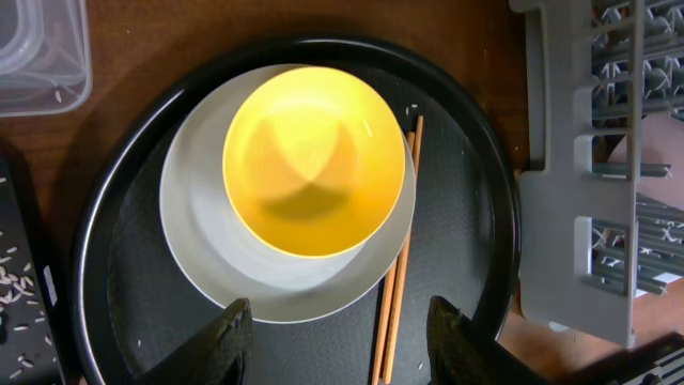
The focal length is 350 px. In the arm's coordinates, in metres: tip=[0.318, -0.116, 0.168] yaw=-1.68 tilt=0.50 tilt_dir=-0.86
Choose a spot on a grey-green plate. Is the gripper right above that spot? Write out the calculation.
Grey-green plate: pixel (198, 231)
Where the gripper would land: (264, 225)
Offset right in the image ~ -0.041 m
Offset up in the image ~ -0.008 m
Image right, in the arm's axes = (cos(yaw), sin(yaw)) = (cos(-1.68), sin(-1.68)) = (-0.109, -0.994)
Image up, in the arm's axes = (-sin(yaw), cos(yaw)) = (0.994, -0.109)
Move = offset right * image right + offset up * image up = -0.041 * (-0.109, -0.994) + (-0.008) * (0.994, -0.109) = (-0.003, 0.042) m
Goal = tip + move = (0.318, -0.116) + (-0.003, 0.042) = (0.315, -0.074) m
Distance to move = sqrt((-0.003)**2 + 0.042**2) = 0.042 m
Lined up (within 0.02 m)? 0.042 >= 0.02, so no
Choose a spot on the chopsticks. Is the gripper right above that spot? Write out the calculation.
Chopsticks: pixel (398, 279)
Where the gripper would land: (264, 225)
Offset right in the image ~ 0.121 m
Offset up in the image ~ -0.062 m
Image right, in the arm's axes = (cos(yaw), sin(yaw)) = (cos(-1.68), sin(-1.68)) = (-0.109, -0.994)
Image up, in the arm's axes = (-sin(yaw), cos(yaw)) = (0.994, -0.109)
Move = offset right * image right + offset up * image up = 0.121 * (-0.109, -0.994) + (-0.062) * (0.994, -0.109) = (-0.075, -0.114) m
Goal = tip + move = (0.318, -0.116) + (-0.075, -0.114) = (0.243, -0.230) m
Distance to move = sqrt((-0.075)**2 + (-0.114)**2) = 0.136 m
Lined up (within 0.02 m)? 0.136 >= 0.02, so no
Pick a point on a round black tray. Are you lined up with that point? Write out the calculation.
Round black tray: pixel (469, 214)
Where the gripper would land: (264, 225)
Offset right in the image ~ 0.199 m
Offset up in the image ~ -0.007 m, after correcting for the viewing angle (in raw pixels, the point is above the landing spot)
Image right, in the arm's axes = (cos(yaw), sin(yaw)) = (cos(-1.68), sin(-1.68)) = (-0.109, -0.994)
Image up, in the arm's axes = (-sin(yaw), cos(yaw)) = (0.994, -0.109)
Move = offset right * image right + offset up * image up = 0.199 * (-0.109, -0.994) + (-0.007) * (0.994, -0.109) = (-0.029, -0.197) m
Goal = tip + move = (0.318, -0.116) + (-0.029, -0.197) = (0.289, -0.313) m
Distance to move = sqrt((-0.029)**2 + (-0.197)**2) = 0.199 m
Lined up (within 0.02 m)? 0.199 >= 0.02, so no
